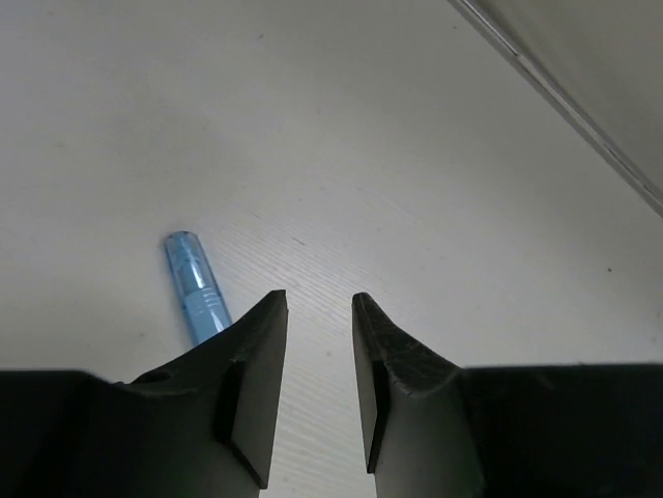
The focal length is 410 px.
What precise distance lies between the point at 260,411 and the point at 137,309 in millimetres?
165

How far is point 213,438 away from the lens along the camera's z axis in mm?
65

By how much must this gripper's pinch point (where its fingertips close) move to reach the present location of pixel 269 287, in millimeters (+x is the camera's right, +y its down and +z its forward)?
(-38, 6, 124)

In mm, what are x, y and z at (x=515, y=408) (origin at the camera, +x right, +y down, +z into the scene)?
(15, 12, 32)

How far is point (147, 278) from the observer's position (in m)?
0.24

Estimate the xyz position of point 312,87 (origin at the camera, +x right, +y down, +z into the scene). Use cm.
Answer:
(-1.7, -12.5, 30.3)

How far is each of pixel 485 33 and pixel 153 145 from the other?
33.4cm

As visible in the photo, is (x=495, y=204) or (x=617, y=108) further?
(x=617, y=108)

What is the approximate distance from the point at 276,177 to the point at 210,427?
0.772 ft

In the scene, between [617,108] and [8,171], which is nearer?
[8,171]

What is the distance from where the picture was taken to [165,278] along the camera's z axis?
0.24m

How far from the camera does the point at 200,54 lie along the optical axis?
0.880 ft

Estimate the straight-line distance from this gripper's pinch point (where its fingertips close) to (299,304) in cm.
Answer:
13.5

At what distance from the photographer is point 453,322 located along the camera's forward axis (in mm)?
340

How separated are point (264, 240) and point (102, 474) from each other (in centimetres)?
23.8

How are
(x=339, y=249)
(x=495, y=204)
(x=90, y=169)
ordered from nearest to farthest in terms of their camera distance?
1. (x=90, y=169)
2. (x=339, y=249)
3. (x=495, y=204)

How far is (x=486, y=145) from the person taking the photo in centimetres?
37.7

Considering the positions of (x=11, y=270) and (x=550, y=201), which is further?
(x=550, y=201)

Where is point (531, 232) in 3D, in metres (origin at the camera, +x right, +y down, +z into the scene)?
(0.193, -0.021, 0.393)

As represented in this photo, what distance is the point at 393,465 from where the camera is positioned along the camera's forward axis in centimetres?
6.8

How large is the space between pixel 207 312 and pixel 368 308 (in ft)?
0.49

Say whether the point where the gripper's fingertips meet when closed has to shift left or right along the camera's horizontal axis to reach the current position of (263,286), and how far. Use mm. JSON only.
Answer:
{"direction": "left", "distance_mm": 42}

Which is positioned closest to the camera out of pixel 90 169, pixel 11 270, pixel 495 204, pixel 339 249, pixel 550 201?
pixel 11 270

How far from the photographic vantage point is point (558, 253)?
0.41 meters

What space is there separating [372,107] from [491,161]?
132mm

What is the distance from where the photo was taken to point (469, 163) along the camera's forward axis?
0.37 meters

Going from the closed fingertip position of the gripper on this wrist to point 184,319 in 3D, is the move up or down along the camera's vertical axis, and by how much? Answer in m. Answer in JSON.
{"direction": "down", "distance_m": 0.023}
